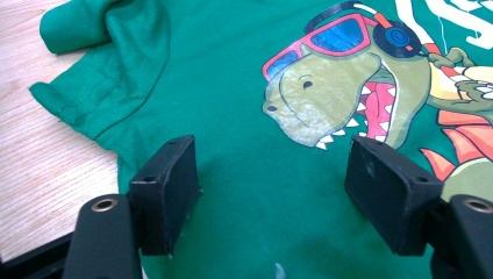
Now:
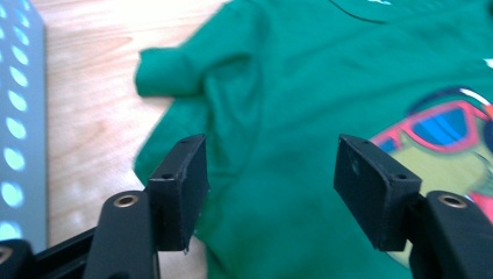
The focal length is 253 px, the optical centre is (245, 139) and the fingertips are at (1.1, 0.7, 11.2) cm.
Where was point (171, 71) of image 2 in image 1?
[73, 18]
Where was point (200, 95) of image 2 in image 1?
[109, 39]
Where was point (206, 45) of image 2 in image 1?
out of view
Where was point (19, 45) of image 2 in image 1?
out of view
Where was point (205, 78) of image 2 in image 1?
[106, 19]
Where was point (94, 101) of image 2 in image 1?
[7, 65]
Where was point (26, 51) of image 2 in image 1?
out of view
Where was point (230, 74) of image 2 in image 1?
[131, 13]
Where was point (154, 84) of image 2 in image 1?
[60, 35]
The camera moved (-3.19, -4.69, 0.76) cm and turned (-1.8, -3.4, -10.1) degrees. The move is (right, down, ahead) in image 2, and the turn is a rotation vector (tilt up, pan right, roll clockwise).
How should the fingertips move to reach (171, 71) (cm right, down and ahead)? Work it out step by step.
Match in image 1: (73, 18)
Lens distortion: small
Without the rotation = (73, 18) rotated by (1.8, 3.4, 10.1) degrees = (115, -14)
Parallax in y = -14 - 71 = -85 px
Pixels from centre = -14 - 139 = -153 px
Depth = (focal length * move down - pixels from centre * move ahead) / parallax = (253 * (-4.69) - (-153) * 0.76) / (-85) = (-1186.57 - (-116.28)) / (-85) = -1070.29 / (-85) = 12.6 cm
Right of the camera = (x - centre x) * depth / focal length = (171 - 245) * 12.6 / 253 = -3.7 cm
Down from the camera = (y - centre y) * depth / focal length = (71 - 139) * 12.6 / 253 = -3.4 cm
From the fingertips = (right, down, depth) - fingertips = (-3.7, -3.4, 12.6) - (1.1, 0.7, 11.2) = (-4.8, -4.1, 1.4) cm
Would the fingertips close on that exact spot? no
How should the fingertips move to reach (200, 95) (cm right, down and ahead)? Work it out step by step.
Match in image 1: (109, 39)
Lens distortion: small
Without the rotation = (109, 39) rotated by (1.8, 3.4, 10.1) degrees = (146, 12)
Parallax in y = 12 - 95 = -83 px
Pixels from centre = 12 - 139 = -127 px
Depth = (focal length * move down - pixels from centre * move ahead) / parallax = (253 * (-4.69) - (-127) * 0.76) / (-83) = (-1186.57 - (-96.52)) / (-83) = -1090.05 / (-83) = 13.1 cm
Right of the camera = (x - centre x) * depth / focal length = (200 - 245) * 13.1 / 253 = -2.3 cm
Down from the camera = (y - centre y) * depth / focal length = (95 - 139) * 13.1 / 253 = -2.3 cm
From the fingertips = (right, down, depth) - fingertips = (-2.3, -2.3, 13.1) - (1.1, 0.7, 11.2) = (-3.4, -3.0, 1.9) cm
Would the fingertips close on that exact spot? no
